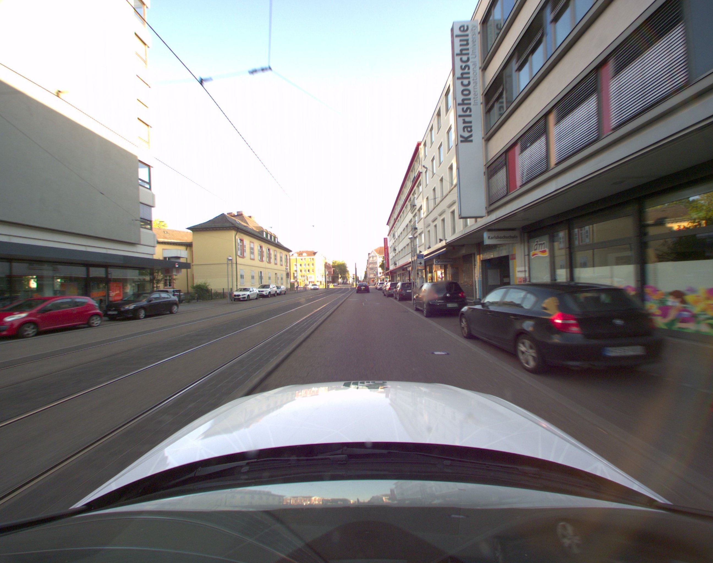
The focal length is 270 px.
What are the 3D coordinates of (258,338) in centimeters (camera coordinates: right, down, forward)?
(-279, 157, 724)

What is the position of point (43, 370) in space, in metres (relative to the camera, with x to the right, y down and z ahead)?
(-5.96, 1.67, 5.00)

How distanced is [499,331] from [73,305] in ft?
53.5

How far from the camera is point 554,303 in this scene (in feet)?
13.2

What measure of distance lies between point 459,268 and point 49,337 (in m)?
20.3

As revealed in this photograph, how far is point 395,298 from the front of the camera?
23315mm

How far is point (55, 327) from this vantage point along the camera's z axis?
1060cm

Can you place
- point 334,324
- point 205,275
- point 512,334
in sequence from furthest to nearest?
point 205,275 > point 334,324 > point 512,334

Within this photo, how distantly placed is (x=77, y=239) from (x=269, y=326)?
50.9 feet

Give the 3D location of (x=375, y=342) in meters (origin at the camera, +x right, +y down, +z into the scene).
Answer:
(0.37, 1.57, 6.81)

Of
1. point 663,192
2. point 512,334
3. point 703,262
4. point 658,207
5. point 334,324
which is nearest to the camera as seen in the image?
point 512,334

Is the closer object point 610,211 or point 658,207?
point 658,207

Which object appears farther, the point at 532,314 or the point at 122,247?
the point at 122,247

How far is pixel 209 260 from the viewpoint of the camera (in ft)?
112

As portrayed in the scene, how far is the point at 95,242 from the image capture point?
16.7 meters

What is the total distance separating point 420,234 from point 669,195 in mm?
26039

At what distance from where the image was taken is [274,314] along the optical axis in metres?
12.8

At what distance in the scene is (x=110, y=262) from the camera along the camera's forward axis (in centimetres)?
1582

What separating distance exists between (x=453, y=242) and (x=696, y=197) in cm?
940

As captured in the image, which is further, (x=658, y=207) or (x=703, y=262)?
(x=658, y=207)

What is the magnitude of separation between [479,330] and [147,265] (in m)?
21.4

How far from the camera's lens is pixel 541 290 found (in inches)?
171

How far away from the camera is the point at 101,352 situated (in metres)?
6.25
